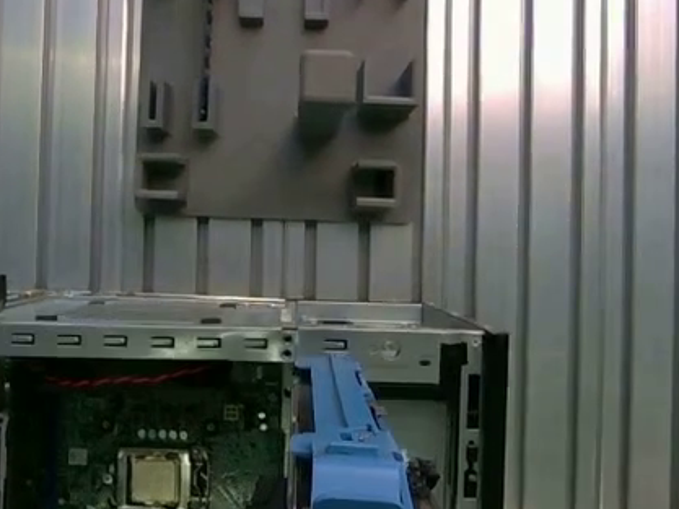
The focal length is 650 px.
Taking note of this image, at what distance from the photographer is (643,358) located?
494 millimetres

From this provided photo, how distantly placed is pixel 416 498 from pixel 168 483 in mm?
358

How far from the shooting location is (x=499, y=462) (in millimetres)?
315

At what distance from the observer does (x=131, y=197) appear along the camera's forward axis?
46.4cm

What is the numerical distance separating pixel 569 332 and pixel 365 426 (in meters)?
0.368

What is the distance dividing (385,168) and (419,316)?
110 mm

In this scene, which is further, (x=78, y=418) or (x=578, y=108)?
(x=578, y=108)

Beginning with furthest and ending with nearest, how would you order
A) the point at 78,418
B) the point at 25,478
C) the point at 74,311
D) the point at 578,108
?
1. the point at 578,108
2. the point at 78,418
3. the point at 25,478
4. the point at 74,311

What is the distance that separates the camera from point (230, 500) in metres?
0.458

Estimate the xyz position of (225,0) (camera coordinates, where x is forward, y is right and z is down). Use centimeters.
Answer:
(45.7, -8.3, -18.4)

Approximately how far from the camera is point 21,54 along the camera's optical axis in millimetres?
458

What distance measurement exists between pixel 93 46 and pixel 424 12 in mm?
246

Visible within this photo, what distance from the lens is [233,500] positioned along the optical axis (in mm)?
459

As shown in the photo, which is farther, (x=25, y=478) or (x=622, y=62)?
(x=622, y=62)

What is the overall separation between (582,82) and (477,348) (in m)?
0.272

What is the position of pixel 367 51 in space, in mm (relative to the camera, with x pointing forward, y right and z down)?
(468, 20, -149)

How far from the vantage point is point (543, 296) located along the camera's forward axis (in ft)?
1.600

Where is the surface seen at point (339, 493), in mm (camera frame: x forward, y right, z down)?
(119, 0, 44)

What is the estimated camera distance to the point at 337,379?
0.207m

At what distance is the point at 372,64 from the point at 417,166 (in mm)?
82

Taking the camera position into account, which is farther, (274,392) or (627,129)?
(627,129)

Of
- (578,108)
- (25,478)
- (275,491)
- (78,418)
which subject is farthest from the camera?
(578,108)

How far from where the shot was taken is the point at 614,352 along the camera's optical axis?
1.615 ft
